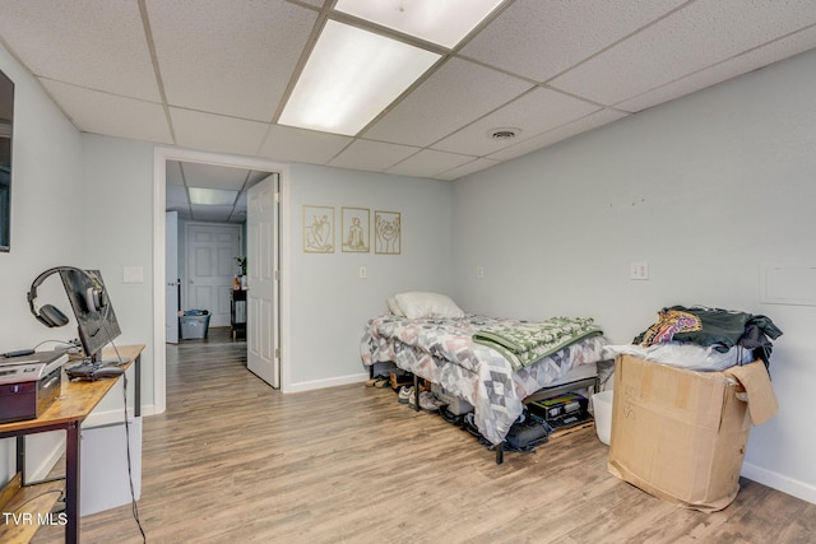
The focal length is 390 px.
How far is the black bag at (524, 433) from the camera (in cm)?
246.1
